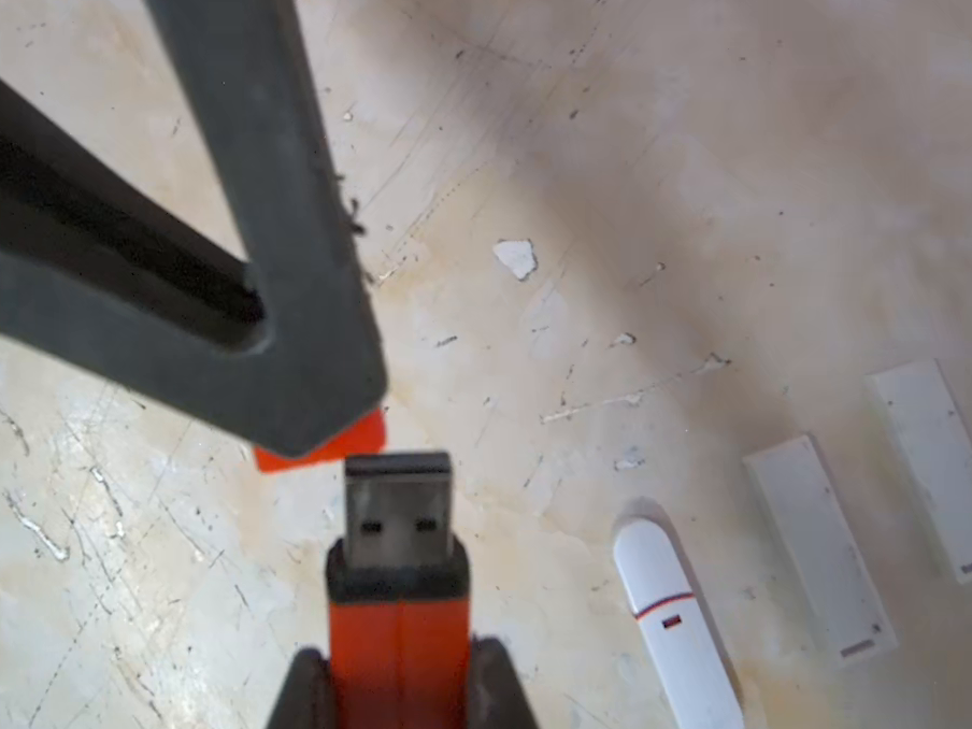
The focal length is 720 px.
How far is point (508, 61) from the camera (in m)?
0.24
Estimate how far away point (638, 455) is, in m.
0.21
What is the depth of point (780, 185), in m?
0.23
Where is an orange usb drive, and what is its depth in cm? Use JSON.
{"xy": [396, 559], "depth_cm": 8.3}
